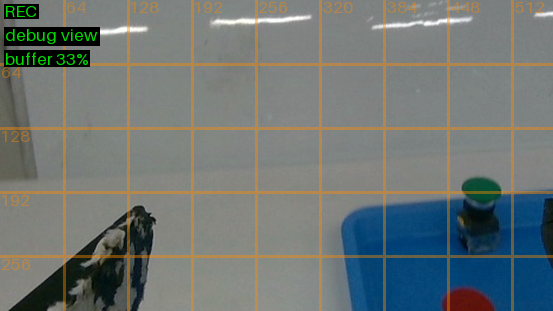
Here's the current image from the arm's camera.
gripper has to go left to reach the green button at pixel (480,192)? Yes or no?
no
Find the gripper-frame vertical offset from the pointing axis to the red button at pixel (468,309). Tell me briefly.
Offset is 0.229 metres down.
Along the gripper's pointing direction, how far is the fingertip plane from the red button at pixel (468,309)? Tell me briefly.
Roughly 0.149 metres ahead of the tips.
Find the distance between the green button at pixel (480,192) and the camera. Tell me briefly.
It's 0.464 metres away.
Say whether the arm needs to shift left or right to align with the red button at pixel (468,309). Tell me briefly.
The red button at pixel (468,309)? right.
